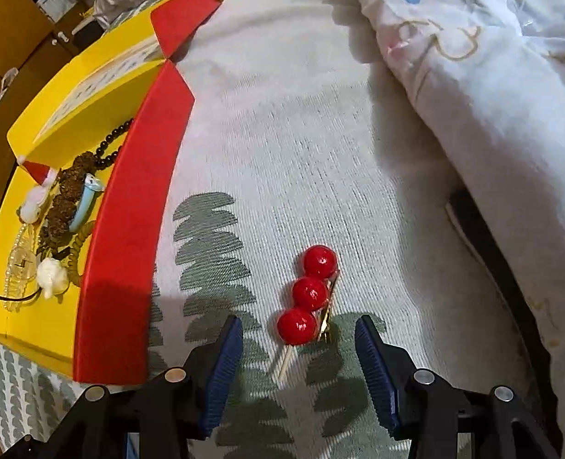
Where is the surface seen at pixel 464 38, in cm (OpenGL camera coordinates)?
(11.1, 12.4, -12.2)

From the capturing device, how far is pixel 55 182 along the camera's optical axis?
0.283 m

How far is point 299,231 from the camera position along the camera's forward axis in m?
0.168

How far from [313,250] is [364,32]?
224mm

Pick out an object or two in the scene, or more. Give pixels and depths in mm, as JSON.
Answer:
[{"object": "red three-bead hairpin", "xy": [308, 293], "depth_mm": 136}, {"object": "crumpled white quilt", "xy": [508, 93], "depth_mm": 94}, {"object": "yellow box", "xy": [127, 250], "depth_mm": 154}]

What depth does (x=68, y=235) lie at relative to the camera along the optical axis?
22.4cm

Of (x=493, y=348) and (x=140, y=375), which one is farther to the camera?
(x=140, y=375)

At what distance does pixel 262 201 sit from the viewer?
7.13 inches

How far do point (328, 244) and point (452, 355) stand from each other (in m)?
0.096

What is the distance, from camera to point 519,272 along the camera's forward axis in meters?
0.099

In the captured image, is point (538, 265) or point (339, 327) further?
point (339, 327)

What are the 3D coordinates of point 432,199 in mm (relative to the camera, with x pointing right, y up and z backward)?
(92, 20, -158)

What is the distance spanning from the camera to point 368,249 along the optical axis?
0.157m

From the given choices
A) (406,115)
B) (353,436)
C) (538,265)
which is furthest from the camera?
(406,115)

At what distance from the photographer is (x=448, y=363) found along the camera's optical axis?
0.122 metres

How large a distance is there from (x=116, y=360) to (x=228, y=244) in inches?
3.86

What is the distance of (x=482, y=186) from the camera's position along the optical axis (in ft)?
0.386

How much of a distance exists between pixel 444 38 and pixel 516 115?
81 millimetres
